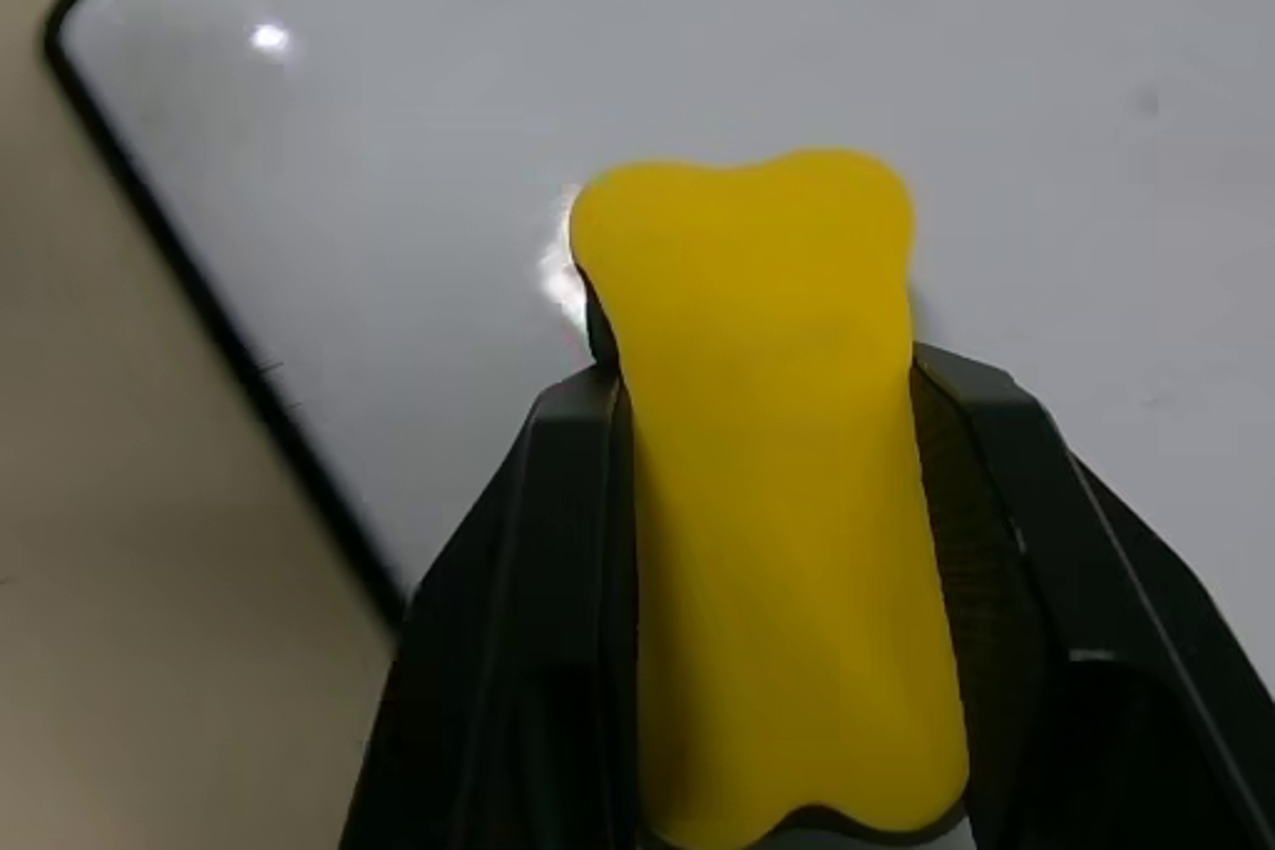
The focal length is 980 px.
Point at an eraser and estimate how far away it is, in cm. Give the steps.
Pixel: (771, 475)
Opposite edges: (734, 166), (805, 805)
Size in pixels = √((805 - 734)² + (805 - 166)²) = 643 px
Actual size ≈ 6.0 cm
Distance = focal length × actual size / size in pixels = 980 × 6.0 / 643 = 9.1 cm
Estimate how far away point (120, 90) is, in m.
0.132
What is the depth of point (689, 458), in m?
0.089
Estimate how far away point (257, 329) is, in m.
0.118
